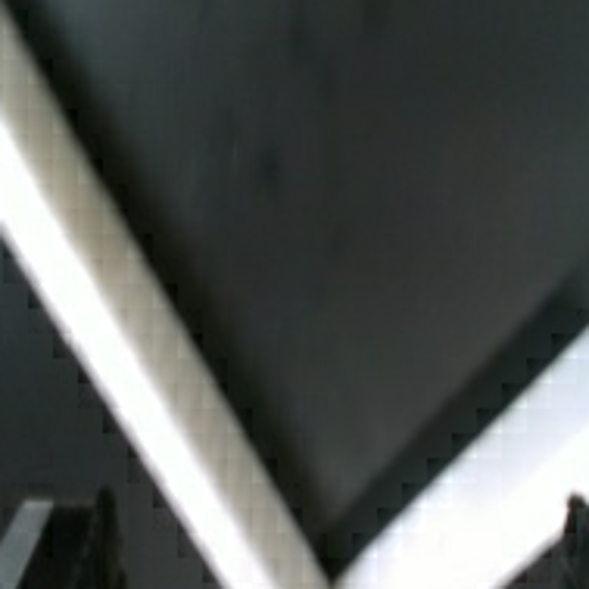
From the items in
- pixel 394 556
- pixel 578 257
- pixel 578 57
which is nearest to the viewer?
pixel 578 57

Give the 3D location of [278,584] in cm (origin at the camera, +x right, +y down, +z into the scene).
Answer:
(-0.8, 8.0, 24.3)

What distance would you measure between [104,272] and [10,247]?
0.216 feet

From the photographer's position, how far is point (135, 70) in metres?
0.213

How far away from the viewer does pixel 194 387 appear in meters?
0.238

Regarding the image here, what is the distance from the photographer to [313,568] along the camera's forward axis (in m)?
0.266

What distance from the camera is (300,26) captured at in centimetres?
19.8

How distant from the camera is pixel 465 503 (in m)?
0.220

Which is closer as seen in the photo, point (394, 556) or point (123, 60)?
point (123, 60)

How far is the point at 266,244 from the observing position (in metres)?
0.226

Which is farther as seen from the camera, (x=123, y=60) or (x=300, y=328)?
(x=300, y=328)

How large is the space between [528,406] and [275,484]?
0.412ft

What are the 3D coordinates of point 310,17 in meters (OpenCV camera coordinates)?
(0.006, -0.063, 0.197)

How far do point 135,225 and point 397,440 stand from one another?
139 millimetres

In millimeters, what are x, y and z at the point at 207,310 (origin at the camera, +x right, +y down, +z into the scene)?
(-42, 4, 240)

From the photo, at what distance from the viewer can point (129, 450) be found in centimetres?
27.1

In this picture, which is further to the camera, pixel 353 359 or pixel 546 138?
pixel 353 359

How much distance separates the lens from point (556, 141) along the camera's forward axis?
19.6cm

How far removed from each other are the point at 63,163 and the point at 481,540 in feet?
0.666

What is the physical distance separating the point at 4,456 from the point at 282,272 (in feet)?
0.581

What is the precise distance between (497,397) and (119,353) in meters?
0.172

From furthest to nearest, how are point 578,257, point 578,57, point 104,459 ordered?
point 104,459
point 578,257
point 578,57

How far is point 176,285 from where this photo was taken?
23.8cm
